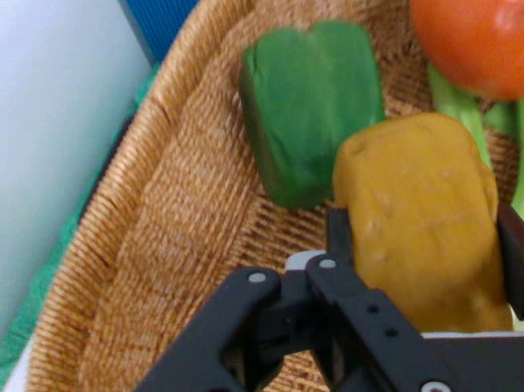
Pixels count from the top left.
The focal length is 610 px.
Query: In standard pixel coordinates, does the red tomato at 507,2 have a smaller x-coordinate than the yellow-brown potato? Return JSON.
Result: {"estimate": "no"}
Query: Suppose the yellow-brown potato gets towed away from the red tomato at 507,2. Which side of the yellow-brown potato is at the back, right or left? Return JSON.
Result: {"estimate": "right"}
Query: A graduated filter darkens the photo progressively toward its top edge. Which of the green pepper at 311,87 or the yellow-brown potato gets darkened more? Return JSON.
Result: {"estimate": "the green pepper"}
Query: If detections are sorted by top-left-origin y in ascending order, which comes first, the yellow-brown potato or the red tomato at 507,2? Return JSON.
Result: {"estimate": "the red tomato"}
